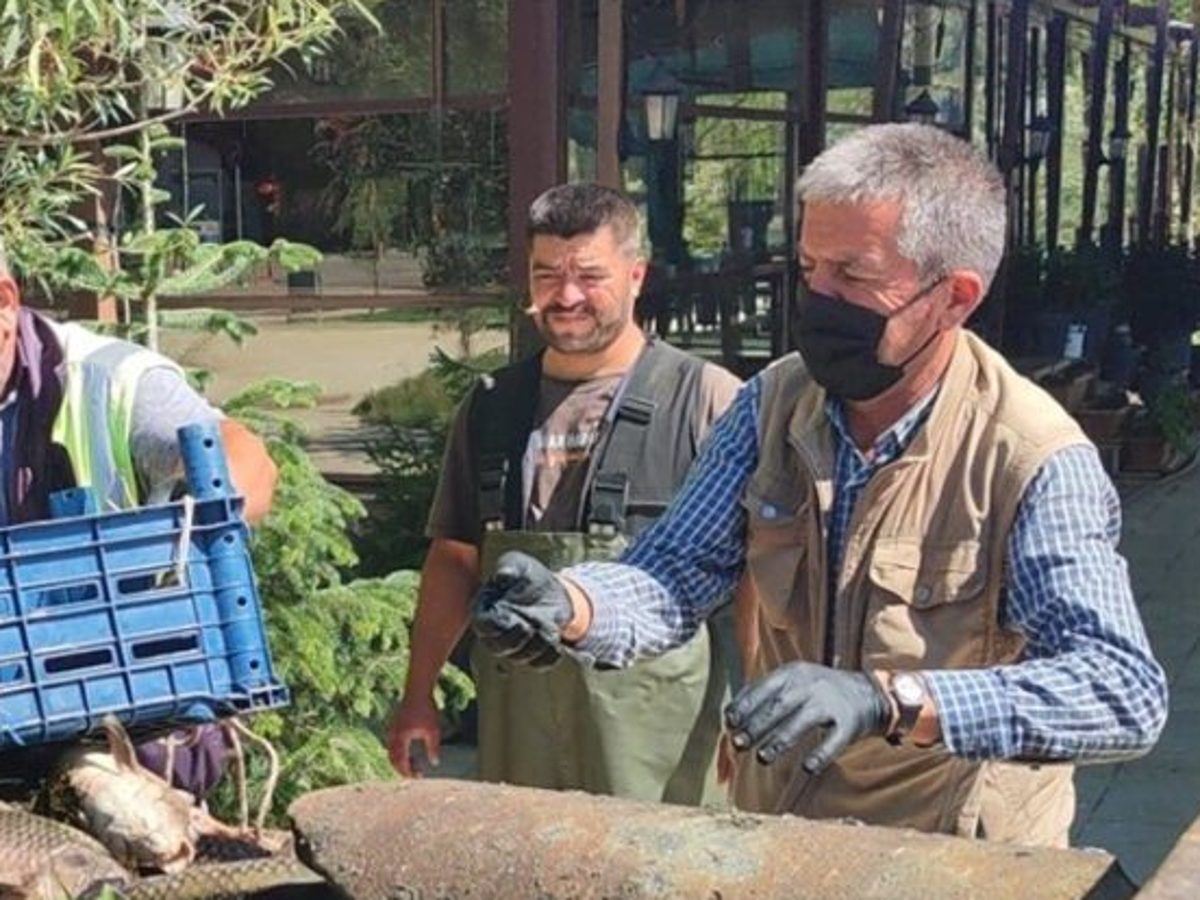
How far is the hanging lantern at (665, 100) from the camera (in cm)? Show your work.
Edge pixels: (665, 67), (659, 141)
Actual span ~ 34.6 cm
Span in pixels = sqrt((665 - 659)**2 + (141 - 67)**2) = 74 px
Focal length ~ 2380 px
Distance = focal length * actual span / span in pixels = 2380 * 34.6 / 74 = 1112.8 cm
